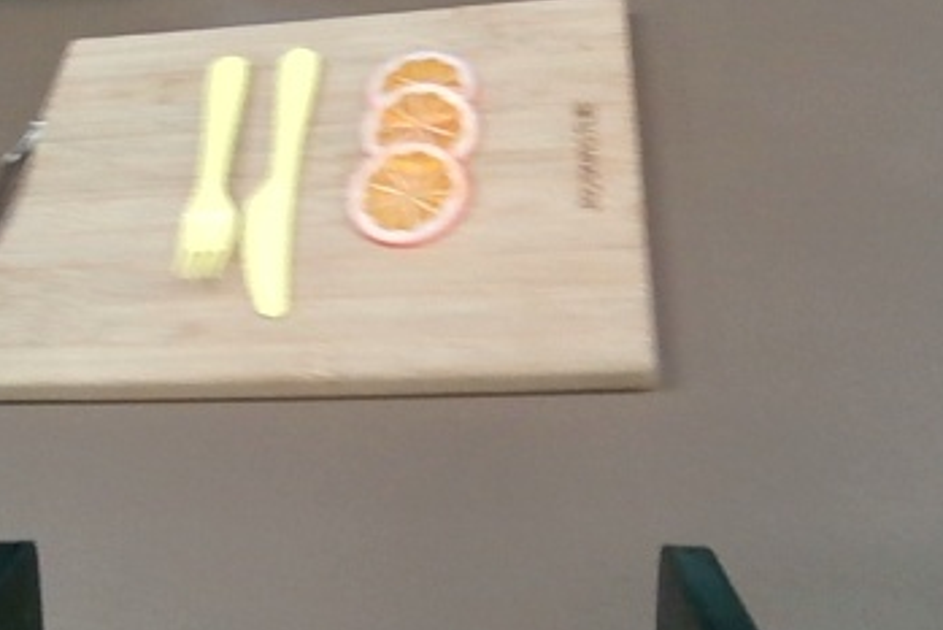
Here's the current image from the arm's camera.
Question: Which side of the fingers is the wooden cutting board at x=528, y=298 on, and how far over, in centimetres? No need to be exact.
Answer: Right: 6cm.

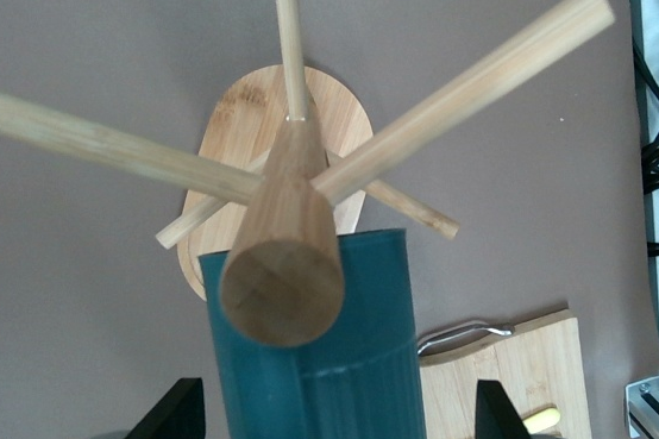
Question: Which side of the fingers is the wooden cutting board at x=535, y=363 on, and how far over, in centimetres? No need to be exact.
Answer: Right: 17cm.

